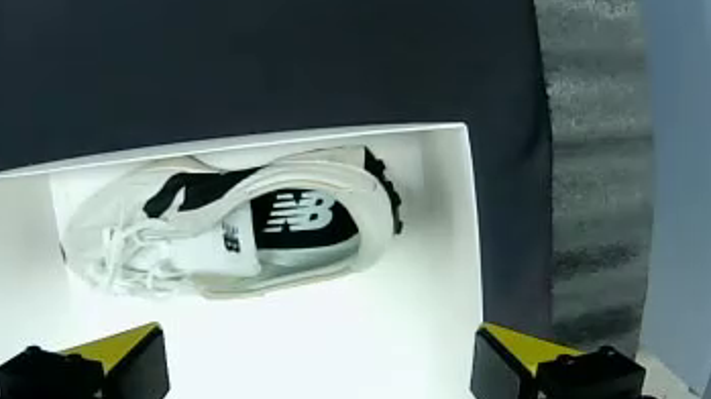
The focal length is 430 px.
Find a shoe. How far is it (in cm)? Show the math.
Pixel: (184, 224)
Endpoints: (227, 172), (235, 295)
Size in pixels = √((235 - 227)² + (295 - 172)²) = 123 px
Real size ≈ 8.8 cm
Depth = focal length × real size / size in pixels = 430 × 8.8 / 123 = 30.8 cm
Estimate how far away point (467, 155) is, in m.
0.207
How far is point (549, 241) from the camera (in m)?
0.348
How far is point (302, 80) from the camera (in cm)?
35.3
